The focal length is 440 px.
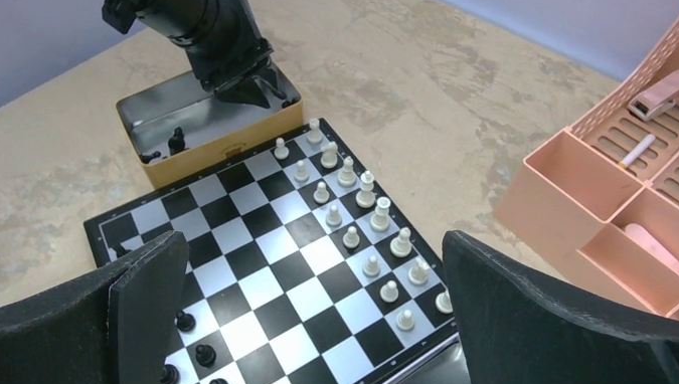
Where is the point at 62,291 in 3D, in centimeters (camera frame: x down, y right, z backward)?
(2.1, -5.9, -9.0)

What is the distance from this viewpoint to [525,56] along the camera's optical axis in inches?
24.27

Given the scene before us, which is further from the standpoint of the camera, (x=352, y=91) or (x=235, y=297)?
(x=352, y=91)

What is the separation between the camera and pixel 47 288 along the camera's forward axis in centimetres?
40.1

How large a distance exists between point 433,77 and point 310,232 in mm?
291

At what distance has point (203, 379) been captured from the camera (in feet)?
1.13

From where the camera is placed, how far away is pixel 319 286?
39.4 cm

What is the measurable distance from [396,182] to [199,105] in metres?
0.26

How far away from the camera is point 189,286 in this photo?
390 millimetres

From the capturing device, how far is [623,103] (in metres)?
0.54

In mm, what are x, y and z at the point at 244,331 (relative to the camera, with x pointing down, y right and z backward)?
(119, -81, -369)

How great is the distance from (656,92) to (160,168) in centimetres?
56.6

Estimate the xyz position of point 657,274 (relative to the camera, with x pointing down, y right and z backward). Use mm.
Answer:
(70, 267, -377)

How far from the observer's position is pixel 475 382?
0.12 m

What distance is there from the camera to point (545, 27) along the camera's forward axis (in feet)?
2.10

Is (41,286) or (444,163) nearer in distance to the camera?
(41,286)

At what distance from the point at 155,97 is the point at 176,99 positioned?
0.03m

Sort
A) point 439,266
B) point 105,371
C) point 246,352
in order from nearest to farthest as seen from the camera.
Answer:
point 105,371
point 246,352
point 439,266

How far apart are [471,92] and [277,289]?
0.36 meters

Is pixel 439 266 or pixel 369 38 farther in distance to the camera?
pixel 369 38

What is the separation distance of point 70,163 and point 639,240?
585mm

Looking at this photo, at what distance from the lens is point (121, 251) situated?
407 millimetres

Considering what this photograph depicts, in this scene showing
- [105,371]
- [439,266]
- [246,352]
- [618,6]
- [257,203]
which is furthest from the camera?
[618,6]
